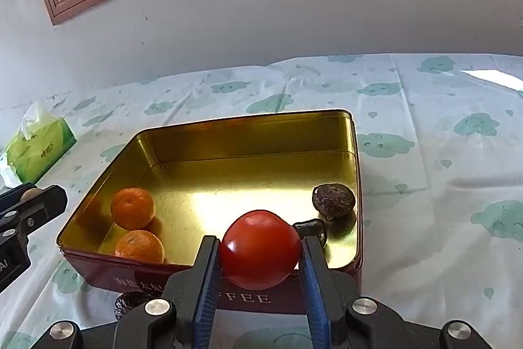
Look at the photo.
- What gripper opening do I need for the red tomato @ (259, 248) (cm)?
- About 2.7cm
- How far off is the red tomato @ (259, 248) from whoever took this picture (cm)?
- About 10.7cm
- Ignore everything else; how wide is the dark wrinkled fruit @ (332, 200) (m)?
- About 0.033m
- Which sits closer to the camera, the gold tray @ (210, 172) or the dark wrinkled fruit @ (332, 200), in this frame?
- The dark wrinkled fruit
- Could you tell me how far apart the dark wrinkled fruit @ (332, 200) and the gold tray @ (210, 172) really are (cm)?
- About 14.9cm
